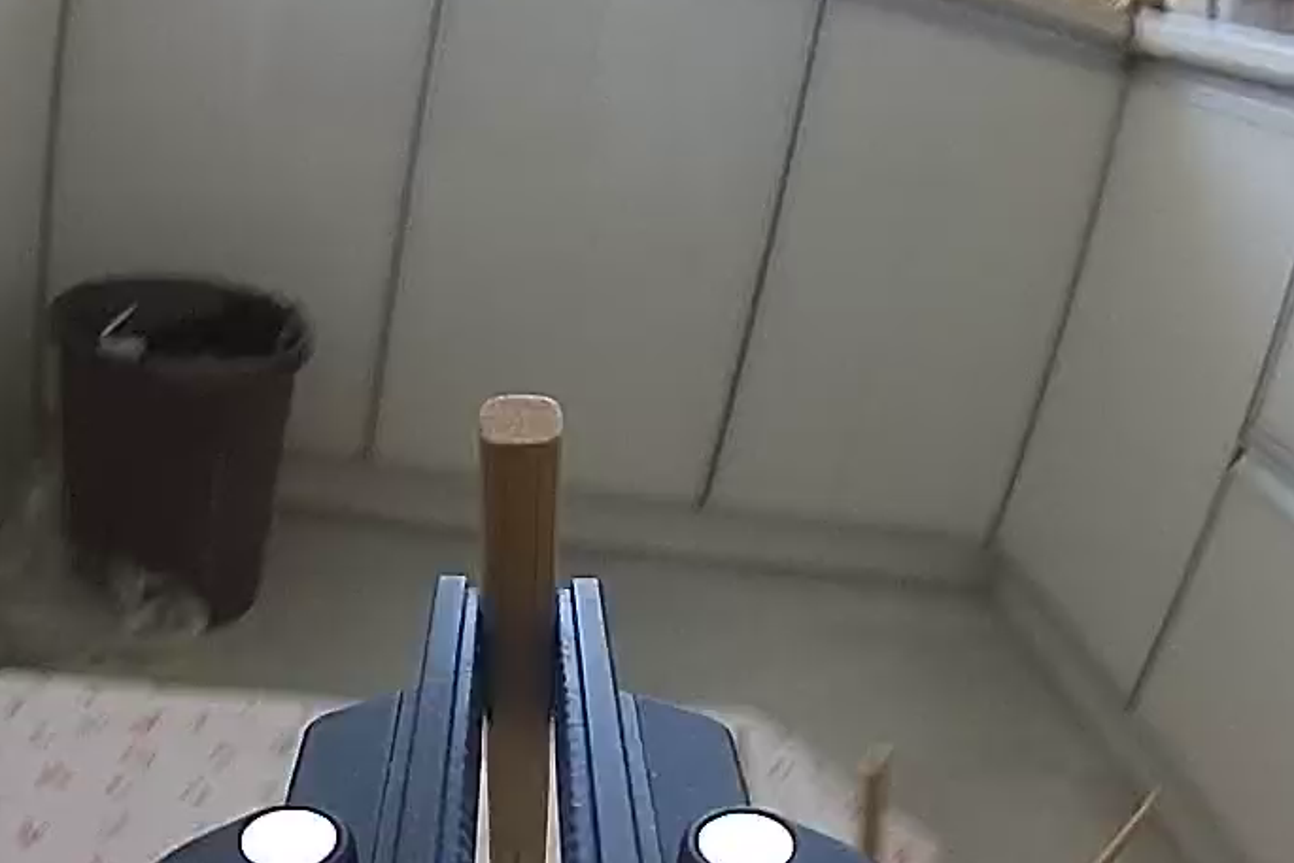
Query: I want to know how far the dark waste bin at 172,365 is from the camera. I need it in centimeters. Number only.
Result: 98.9
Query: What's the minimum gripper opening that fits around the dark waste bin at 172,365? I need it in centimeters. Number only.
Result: 21.0
